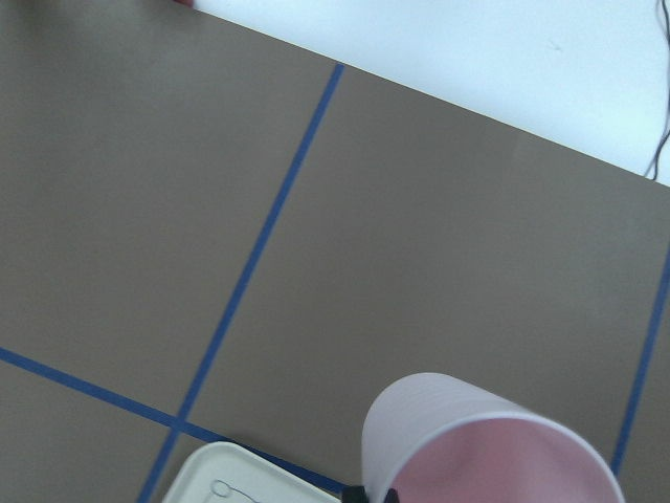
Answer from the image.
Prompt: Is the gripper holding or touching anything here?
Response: A dark tip at the bottom edge, probably the gripper's, seems to be at the rim of the pale pink cup, but it's hard to tell whether it has hold of it.

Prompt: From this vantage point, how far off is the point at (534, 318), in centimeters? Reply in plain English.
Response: The range from the camera to the point at (534, 318) is 48.4 cm.

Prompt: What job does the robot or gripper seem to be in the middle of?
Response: It seems to be picking up or moving a pink cup, though one photo isn't enough to be certain.

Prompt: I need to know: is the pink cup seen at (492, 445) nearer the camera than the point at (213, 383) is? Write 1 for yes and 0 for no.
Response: 1

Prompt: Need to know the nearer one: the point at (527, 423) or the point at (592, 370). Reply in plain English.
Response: Between the point at (527, 423) and the point at (592, 370), the one that comes first in depth is the point at (527, 423).

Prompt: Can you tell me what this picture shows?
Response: A pale pink cup and part of a white tray-like object sit at the bottom edge of a grey-brown surface crossed by blue lines, with a white area along the top.

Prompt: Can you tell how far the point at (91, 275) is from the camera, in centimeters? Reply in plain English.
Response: In this image, the depth of the point at (91, 275) is roughly 46.7 cm.

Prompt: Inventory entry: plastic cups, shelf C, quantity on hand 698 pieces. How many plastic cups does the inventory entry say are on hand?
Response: The entry lists 698 pieces on hand.

